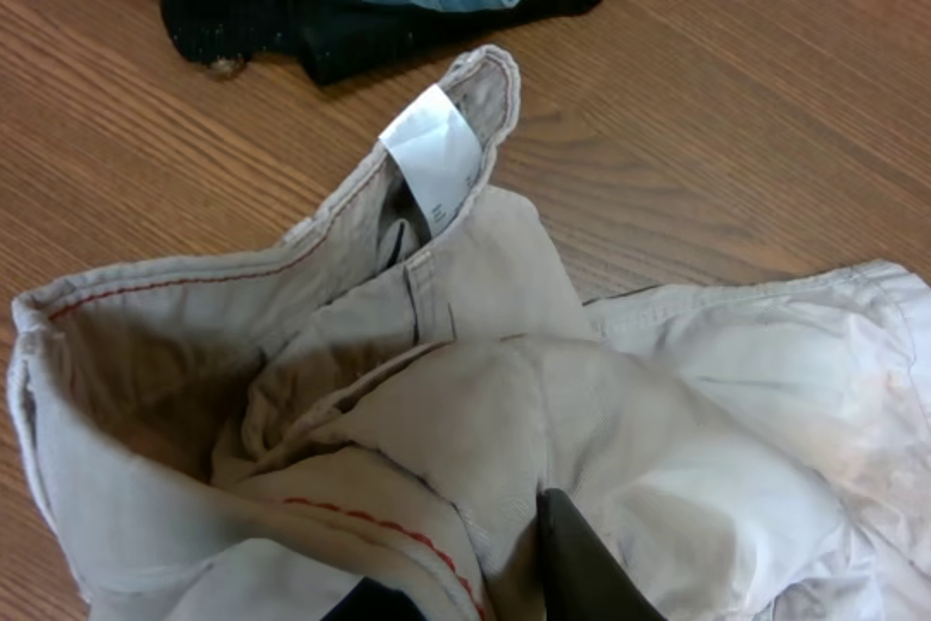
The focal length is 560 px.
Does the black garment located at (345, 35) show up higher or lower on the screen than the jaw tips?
higher
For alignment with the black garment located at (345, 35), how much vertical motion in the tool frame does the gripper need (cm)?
up by 7.4 cm
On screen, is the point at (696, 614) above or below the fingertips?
below
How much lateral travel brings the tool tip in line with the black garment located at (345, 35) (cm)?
left by 8.6 cm
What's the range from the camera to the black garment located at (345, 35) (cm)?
30.6 cm
